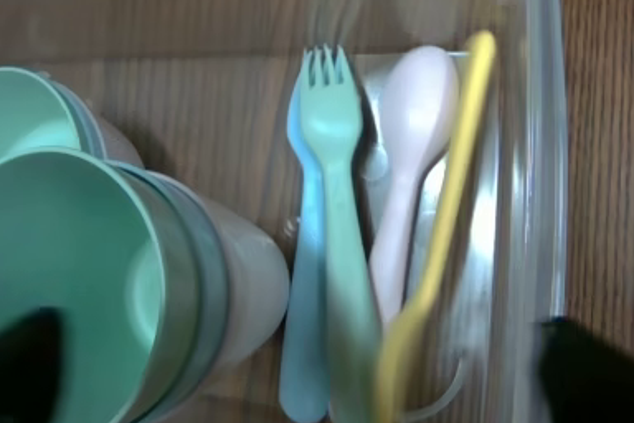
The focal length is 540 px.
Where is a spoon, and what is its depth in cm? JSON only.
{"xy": [420, 95], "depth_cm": 21.8}
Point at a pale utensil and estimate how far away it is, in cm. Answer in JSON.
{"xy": [397, 357], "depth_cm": 19.8}
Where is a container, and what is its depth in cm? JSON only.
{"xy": [165, 9], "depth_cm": 23.4}
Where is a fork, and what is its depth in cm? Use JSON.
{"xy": [331, 108], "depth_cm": 23.0}
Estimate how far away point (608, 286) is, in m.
0.195
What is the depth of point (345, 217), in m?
0.221
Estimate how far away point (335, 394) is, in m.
0.209
